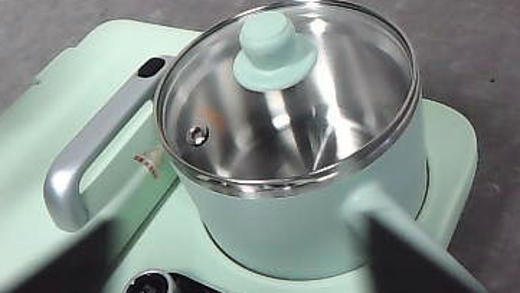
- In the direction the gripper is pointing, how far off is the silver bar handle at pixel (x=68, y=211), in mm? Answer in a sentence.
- Along where the gripper points, the separation between its tips and the silver bar handle at pixel (x=68, y=211) is 246 mm.
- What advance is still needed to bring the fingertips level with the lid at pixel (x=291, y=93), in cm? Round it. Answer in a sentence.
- Ignoring sideways offset, the lid at pixel (x=291, y=93) is ahead of the fingertips along the gripper's pointing direction by 24 cm.
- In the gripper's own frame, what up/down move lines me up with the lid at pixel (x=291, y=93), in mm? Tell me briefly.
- It's 69 mm down.
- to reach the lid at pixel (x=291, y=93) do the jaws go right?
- yep
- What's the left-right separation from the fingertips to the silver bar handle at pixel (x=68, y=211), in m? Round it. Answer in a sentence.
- The lateral move that lines the hand up with the silver bar handle at pixel (x=68, y=211) is 0.10 m left.
